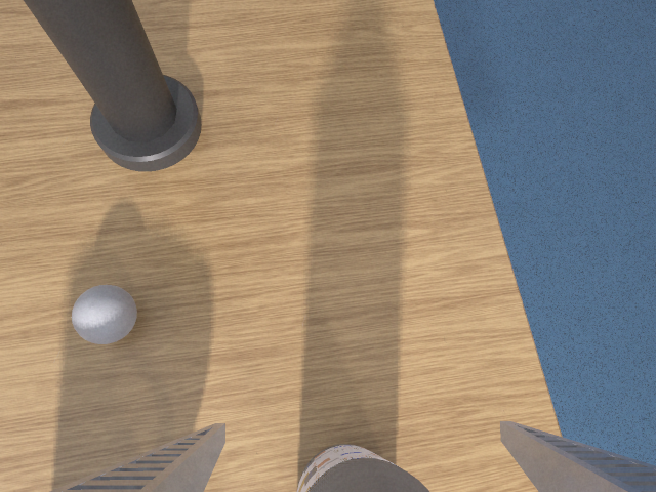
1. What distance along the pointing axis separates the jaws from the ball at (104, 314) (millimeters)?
171 millimeters.
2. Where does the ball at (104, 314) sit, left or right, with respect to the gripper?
Left.
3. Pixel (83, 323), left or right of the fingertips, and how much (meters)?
Left by 0.178 meters.
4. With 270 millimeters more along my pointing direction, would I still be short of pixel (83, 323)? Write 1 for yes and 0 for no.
0
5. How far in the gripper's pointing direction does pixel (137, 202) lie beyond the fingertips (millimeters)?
240 millimeters.
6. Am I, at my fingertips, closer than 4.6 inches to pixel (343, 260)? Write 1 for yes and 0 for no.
0
